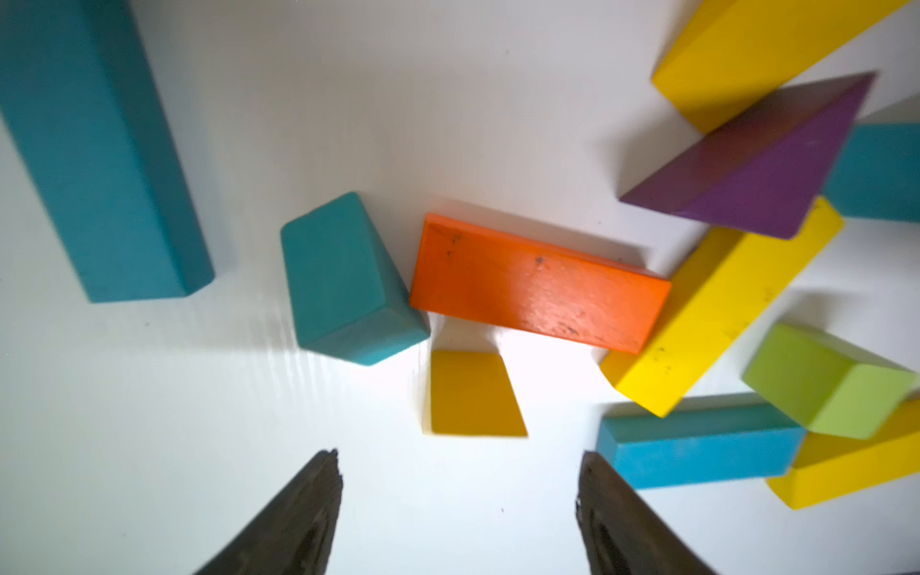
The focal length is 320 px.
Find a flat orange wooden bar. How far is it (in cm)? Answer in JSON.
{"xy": [539, 284], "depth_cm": 10.7}
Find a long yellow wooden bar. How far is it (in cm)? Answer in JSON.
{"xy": [721, 309], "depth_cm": 11.8}
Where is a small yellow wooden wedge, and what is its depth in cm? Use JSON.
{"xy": [472, 393], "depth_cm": 10.9}
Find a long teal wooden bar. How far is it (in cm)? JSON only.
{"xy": [99, 150], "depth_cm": 8.3}
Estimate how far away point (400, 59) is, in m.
0.09
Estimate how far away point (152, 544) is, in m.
0.15
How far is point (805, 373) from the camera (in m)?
0.13
